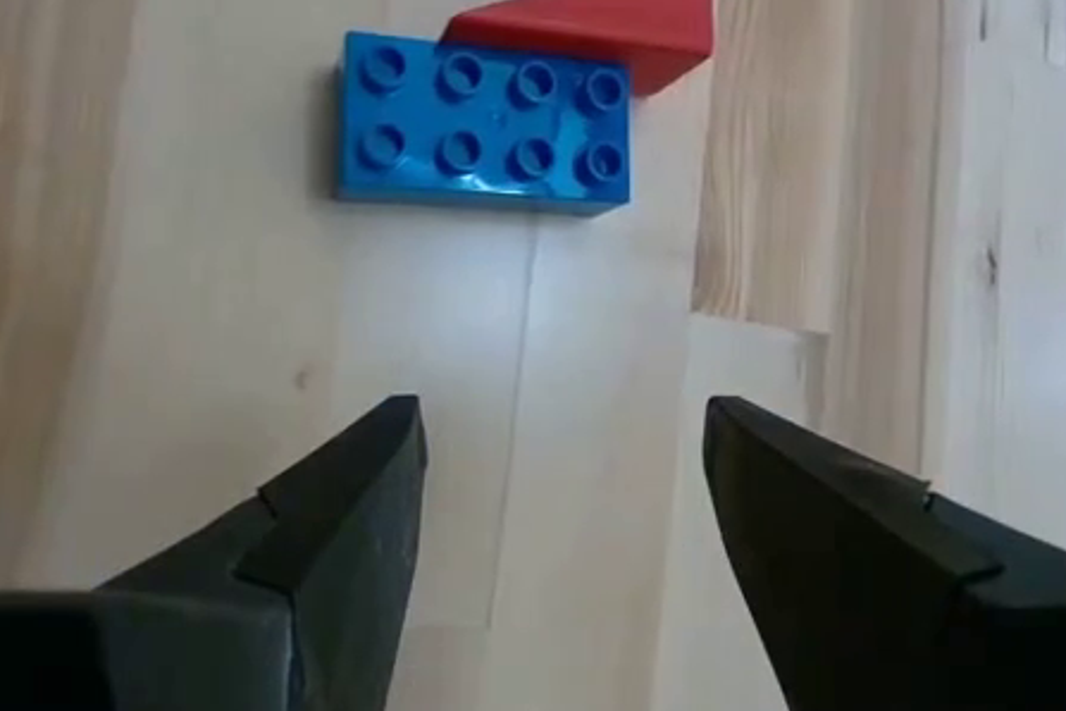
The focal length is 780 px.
**Determine the physical width of the blue block @ (482,127).**
The real-world width of the blue block @ (482,127) is close to 0.033 m.

**Length of the blue block @ (482,127) (longest side)?**
The true length of the blue block @ (482,127), not its pixel size, is 0.064 m.

**Calculate the distance from the blue block @ (482,127) to the red block @ (630,15).**
Straight-line distance, the blue block @ (482,127) to the red block @ (630,15): 0.042 m.

**Quick one: depth of the blue block @ (482,127)?**
In this image, the depth of the blue block @ (482,127) is roughly 0.167 m.

**Estimate the distance between the camera and the red block @ (630,15).**
The red block @ (630,15) appears at a camera distance of 0.171 m.

